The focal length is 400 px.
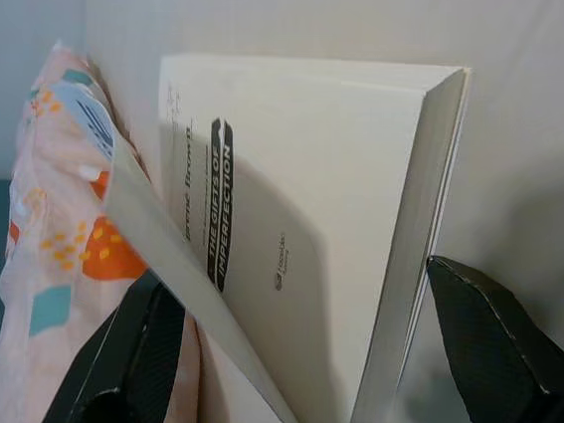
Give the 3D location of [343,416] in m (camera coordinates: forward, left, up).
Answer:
(0.111, -0.017, -0.057)

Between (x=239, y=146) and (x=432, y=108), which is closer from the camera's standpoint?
(x=432, y=108)

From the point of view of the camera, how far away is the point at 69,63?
579 mm

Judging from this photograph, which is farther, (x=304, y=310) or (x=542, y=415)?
(x=304, y=310)

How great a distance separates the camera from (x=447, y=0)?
9.2 cm

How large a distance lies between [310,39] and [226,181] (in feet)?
0.188

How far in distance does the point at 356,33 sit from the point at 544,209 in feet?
0.220

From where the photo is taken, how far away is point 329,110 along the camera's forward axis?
95 mm

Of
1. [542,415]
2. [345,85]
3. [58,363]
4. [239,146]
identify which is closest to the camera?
[542,415]

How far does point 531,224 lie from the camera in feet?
0.291

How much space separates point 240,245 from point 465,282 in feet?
0.272

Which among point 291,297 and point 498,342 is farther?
point 291,297

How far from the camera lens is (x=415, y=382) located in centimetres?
11.4

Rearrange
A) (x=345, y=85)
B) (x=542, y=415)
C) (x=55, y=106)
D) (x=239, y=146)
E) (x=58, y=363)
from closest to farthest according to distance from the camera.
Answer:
(x=542, y=415), (x=345, y=85), (x=239, y=146), (x=58, y=363), (x=55, y=106)

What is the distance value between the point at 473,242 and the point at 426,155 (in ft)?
0.092

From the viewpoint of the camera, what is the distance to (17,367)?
8.98 inches

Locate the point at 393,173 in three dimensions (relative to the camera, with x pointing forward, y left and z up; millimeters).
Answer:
(85, -23, 8)

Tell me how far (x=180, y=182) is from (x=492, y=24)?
151 mm

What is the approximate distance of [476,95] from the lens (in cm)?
9.0

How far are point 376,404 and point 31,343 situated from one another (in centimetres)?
21.6

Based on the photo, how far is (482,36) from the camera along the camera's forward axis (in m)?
0.087

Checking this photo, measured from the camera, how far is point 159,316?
0.261 ft

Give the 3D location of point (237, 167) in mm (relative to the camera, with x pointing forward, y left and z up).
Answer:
(141, 16, 15)
